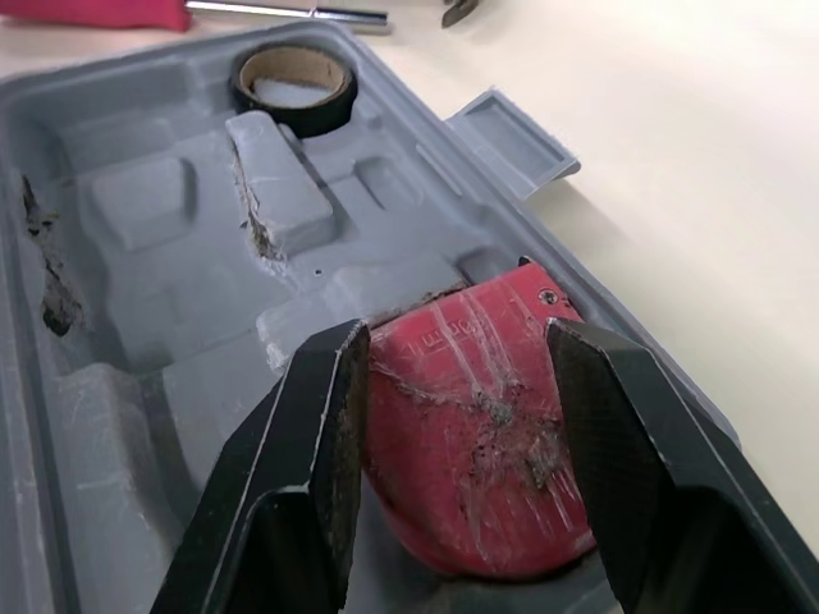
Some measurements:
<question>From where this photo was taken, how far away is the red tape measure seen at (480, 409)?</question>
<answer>98 mm.</answer>
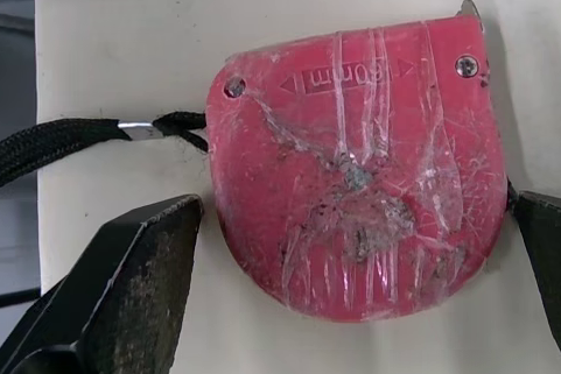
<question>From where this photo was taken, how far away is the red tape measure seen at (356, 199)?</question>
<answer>86 mm.</answer>
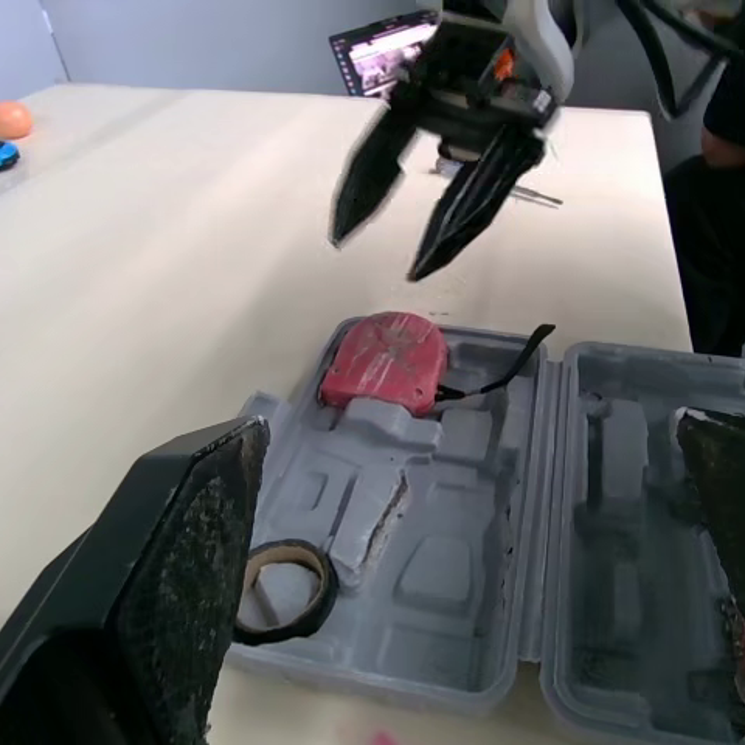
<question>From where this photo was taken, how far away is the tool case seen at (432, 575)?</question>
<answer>237 mm.</answer>
